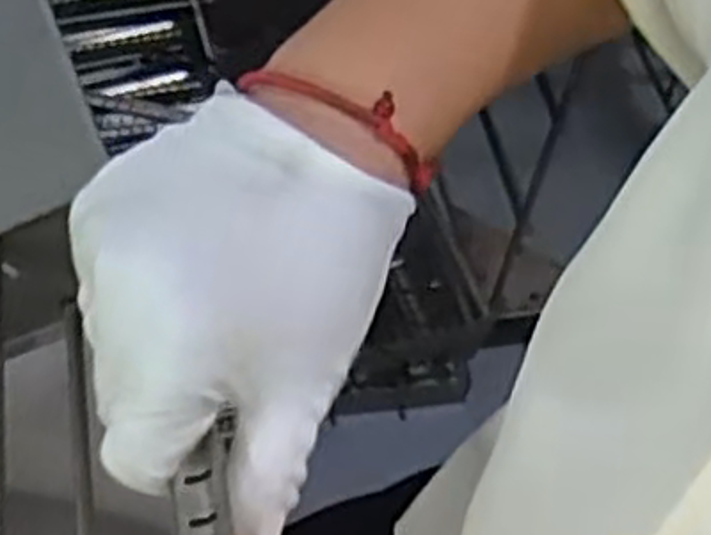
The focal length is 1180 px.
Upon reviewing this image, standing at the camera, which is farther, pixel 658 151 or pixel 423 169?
pixel 423 169

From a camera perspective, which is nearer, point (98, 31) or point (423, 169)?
point (423, 169)

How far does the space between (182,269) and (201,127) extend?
0.055 metres

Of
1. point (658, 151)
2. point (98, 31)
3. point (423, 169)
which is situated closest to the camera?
point (658, 151)

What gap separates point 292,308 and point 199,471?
53mm

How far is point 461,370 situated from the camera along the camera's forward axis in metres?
1.465

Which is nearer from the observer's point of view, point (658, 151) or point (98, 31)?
point (658, 151)

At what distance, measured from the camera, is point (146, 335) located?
0.305 metres

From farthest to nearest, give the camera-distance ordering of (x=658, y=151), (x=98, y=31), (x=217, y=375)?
(x=98, y=31) > (x=217, y=375) > (x=658, y=151)

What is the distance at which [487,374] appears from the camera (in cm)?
158.5

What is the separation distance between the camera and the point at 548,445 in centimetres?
29.4

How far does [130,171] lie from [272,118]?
0.147ft

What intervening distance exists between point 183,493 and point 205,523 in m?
0.012

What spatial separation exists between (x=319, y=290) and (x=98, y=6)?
3.262ft

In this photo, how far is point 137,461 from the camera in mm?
318

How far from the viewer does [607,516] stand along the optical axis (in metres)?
0.275

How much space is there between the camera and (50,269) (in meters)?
0.412

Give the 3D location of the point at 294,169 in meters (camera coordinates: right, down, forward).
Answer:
(-0.017, -0.027, 0.326)

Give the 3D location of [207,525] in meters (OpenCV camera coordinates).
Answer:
(-0.040, 0.069, 0.318)

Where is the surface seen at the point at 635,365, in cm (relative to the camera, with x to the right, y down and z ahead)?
(6.3, 2.2, 27.8)

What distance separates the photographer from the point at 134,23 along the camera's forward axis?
1.231 meters

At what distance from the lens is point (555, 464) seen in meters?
0.291
